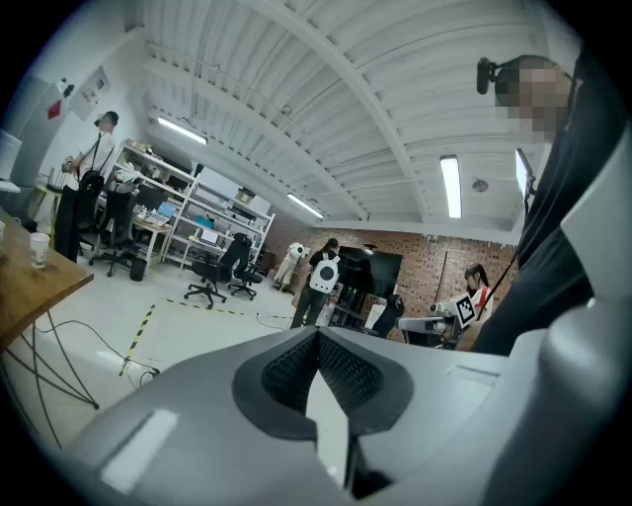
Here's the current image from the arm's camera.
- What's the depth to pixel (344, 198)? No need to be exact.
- 318 centimeters
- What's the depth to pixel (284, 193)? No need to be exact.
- 400 centimeters
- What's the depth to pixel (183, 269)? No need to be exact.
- 245 centimeters
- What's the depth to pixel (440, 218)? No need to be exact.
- 238 centimeters
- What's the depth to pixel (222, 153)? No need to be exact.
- 276 centimeters
